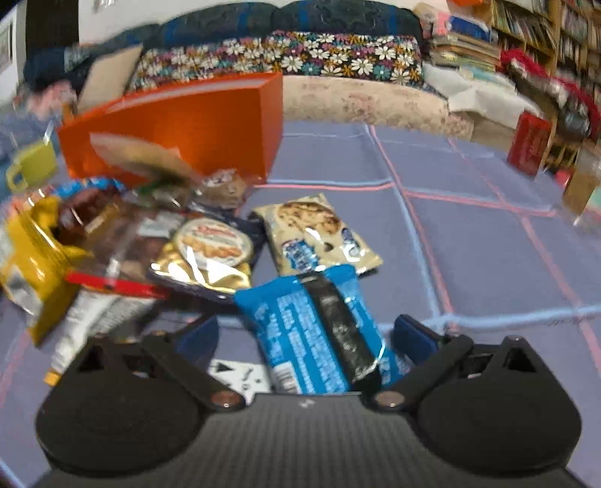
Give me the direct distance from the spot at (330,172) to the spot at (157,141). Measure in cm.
19.4 cm

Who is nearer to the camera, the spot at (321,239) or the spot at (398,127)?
the spot at (321,239)

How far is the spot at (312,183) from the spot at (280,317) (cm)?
19.1 cm

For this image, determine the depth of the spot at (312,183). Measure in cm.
28.4 cm

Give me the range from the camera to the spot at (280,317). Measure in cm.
12.0 cm

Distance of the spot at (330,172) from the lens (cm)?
30.4 cm

